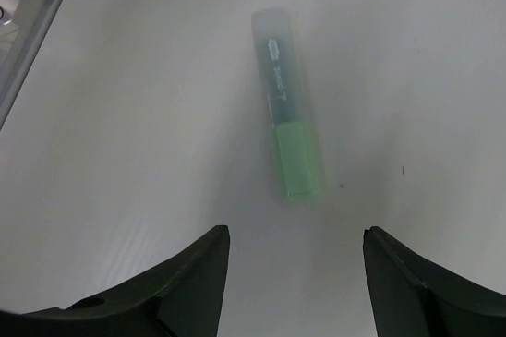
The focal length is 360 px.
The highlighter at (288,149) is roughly 25 mm across.
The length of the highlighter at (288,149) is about 126 mm.
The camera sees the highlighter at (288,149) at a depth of 216 mm.
